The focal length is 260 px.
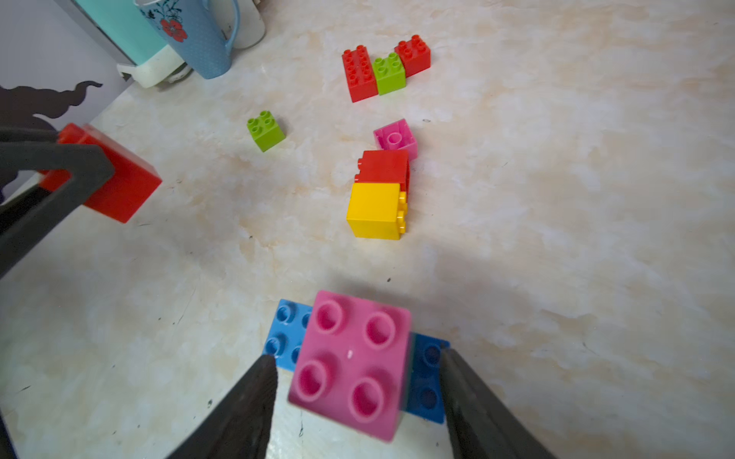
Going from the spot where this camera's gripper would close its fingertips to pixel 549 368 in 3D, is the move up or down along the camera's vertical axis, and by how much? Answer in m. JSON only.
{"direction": "down", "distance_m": 0.033}

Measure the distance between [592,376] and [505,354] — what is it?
0.045 metres

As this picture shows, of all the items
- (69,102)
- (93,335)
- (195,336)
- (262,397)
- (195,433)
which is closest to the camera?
(195,433)

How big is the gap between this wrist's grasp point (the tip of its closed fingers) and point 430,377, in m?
0.040

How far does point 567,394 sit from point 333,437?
143 mm

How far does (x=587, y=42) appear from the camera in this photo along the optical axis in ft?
0.860

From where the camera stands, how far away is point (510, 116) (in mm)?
244

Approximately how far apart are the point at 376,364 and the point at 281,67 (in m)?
0.404

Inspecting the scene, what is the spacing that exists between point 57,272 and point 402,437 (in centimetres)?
39.8

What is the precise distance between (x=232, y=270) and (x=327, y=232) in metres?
0.094

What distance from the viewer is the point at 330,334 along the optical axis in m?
0.082

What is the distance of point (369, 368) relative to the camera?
76 mm

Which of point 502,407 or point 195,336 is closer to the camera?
point 502,407

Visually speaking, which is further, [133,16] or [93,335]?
[133,16]

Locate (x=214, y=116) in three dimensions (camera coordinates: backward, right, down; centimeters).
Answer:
(-35.7, -19.9, -13.5)

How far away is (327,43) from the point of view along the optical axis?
375mm

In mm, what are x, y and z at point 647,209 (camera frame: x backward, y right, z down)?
(-182, 205, -8)

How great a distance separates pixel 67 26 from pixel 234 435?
0.669m

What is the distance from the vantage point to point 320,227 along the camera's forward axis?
0.781ft

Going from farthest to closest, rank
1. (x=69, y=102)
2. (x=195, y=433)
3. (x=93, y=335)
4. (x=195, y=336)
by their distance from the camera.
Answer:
(x=69, y=102) > (x=93, y=335) > (x=195, y=336) > (x=195, y=433)

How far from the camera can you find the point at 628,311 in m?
0.159

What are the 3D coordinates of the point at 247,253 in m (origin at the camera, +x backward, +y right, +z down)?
(-0.244, -0.104, 0.029)

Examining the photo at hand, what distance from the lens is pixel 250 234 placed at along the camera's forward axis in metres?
0.253

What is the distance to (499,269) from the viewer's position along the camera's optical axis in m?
0.187

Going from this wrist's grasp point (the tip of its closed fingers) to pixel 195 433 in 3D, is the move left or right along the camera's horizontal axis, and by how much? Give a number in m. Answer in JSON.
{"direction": "left", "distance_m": 0.040}

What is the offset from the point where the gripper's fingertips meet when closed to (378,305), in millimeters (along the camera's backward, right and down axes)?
(13, 6, -25)

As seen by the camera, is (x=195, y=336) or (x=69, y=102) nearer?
(x=195, y=336)
